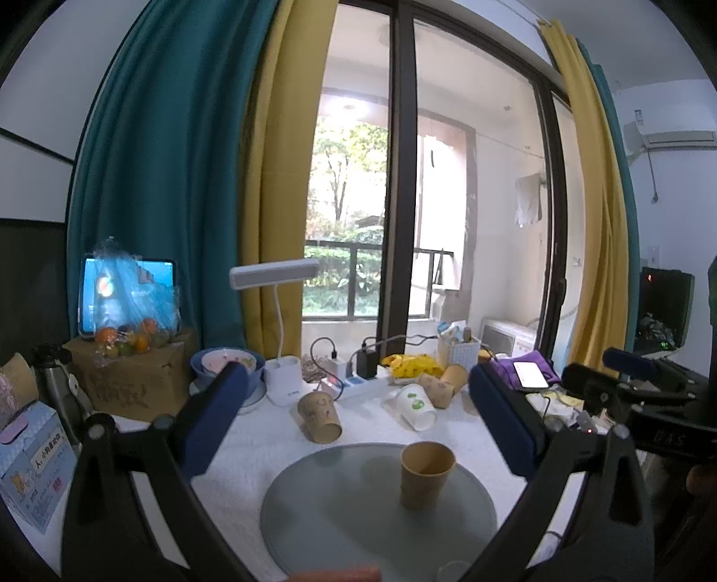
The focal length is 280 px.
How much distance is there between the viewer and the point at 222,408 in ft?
0.279

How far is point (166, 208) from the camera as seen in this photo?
0.492 m

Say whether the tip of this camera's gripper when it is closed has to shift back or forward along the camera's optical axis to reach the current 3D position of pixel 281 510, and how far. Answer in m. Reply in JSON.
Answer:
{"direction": "forward", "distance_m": 0.130}

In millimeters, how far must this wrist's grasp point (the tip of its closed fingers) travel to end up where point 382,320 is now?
671

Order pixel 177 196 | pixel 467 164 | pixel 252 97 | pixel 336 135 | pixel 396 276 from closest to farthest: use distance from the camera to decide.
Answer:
pixel 252 97, pixel 177 196, pixel 396 276, pixel 336 135, pixel 467 164

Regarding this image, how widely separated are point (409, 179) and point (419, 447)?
66.4cm

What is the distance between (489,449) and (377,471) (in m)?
0.212

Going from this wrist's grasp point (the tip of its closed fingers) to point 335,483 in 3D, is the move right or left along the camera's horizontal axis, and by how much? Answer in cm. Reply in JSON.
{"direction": "left", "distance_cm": 2.9}

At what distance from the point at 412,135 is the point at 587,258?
0.880 metres

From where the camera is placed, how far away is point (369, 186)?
92.3cm

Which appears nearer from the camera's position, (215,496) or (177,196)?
(215,496)

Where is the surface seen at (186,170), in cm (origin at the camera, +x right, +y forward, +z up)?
(-37.9, 48.5, 26.6)

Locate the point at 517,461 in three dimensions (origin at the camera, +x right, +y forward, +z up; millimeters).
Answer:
(54, 66, -57)

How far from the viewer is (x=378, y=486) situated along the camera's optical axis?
32.4 centimetres

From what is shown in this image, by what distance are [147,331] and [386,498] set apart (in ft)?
1.657

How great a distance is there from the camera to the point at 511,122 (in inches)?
40.39

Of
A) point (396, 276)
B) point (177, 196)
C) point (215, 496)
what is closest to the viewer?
point (215, 496)

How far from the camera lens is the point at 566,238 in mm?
981

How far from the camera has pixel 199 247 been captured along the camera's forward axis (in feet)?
1.758

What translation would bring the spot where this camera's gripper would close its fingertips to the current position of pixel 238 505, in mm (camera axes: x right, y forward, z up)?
(-156, 123, -251)

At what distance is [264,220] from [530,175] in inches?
54.34

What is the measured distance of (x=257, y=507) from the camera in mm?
258

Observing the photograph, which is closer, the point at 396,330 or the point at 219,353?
the point at 219,353

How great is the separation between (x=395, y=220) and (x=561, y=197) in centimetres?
91.1

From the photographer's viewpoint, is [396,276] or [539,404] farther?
[396,276]

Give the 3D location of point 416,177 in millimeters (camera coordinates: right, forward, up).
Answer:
(172, 724, 322)

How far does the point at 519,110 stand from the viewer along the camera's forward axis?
100.7cm
